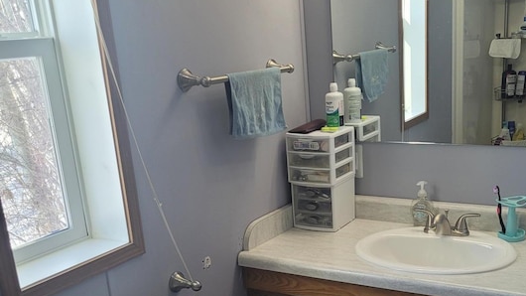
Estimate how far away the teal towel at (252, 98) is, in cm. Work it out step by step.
Endpoints: (256, 70), (255, 137)
True size ~ 21.0 cm
Apparent size = sqrt((256 - 255)**2 + (137 - 70)**2) = 67 px
Focal length ~ 640 px
Depth = focal length * true size / apparent size = 640 * 21.0 / 67 = 200.6 cm
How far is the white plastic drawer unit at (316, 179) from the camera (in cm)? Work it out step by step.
Endpoints: (320, 128), (327, 232)
True size ~ 37.2 cm
Apparent size = sqrt((327 - 320)**2 + (232 - 128)**2) = 104 px
Depth = focal length * true size / apparent size = 640 * 37.2 / 104 = 228.9 cm
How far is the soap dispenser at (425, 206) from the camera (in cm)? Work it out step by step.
Endpoints: (423, 180), (423, 227)
True size ~ 16.4 cm
Apparent size = 227 - 180 = 47 px
Depth = focal length * true size / apparent size = 640 * 16.4 / 47 = 223.3 cm
